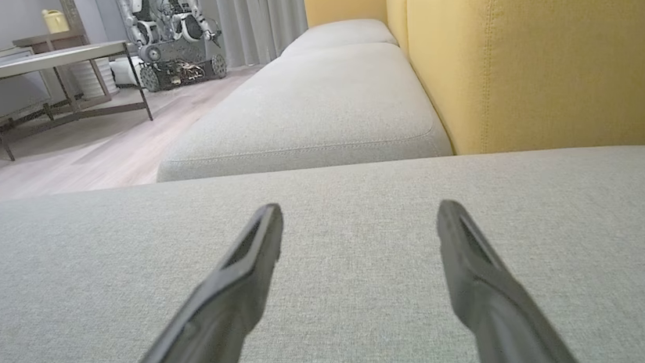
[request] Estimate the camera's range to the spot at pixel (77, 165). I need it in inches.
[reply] Depth: 73.4 inches.
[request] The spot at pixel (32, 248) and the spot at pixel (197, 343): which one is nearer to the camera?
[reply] The spot at pixel (197, 343) is closer.
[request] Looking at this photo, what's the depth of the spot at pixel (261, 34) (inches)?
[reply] Maybe 149.8 inches.
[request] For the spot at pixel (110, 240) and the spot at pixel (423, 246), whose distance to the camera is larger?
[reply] The spot at pixel (110, 240) lies farther out.
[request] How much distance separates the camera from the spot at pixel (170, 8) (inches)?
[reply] I'd estimate 133.2 inches.
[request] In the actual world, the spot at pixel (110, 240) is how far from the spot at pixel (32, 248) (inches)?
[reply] About 3.5 inches.
